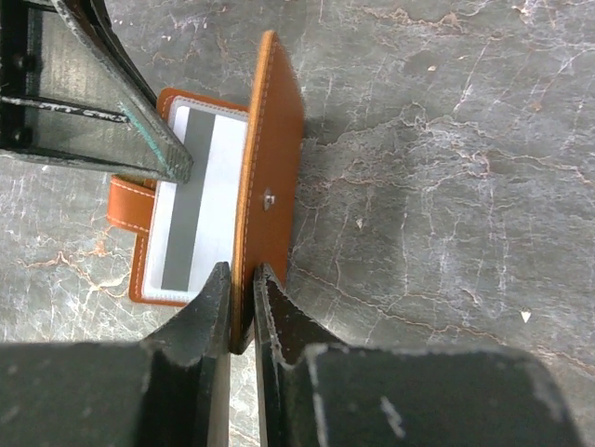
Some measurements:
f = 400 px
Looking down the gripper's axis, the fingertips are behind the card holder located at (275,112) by 4.2 centimetres.
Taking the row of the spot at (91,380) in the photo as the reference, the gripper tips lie above it.
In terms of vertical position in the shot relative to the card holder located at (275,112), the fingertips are further down.
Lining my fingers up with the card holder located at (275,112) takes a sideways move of 1.2 centimetres right.
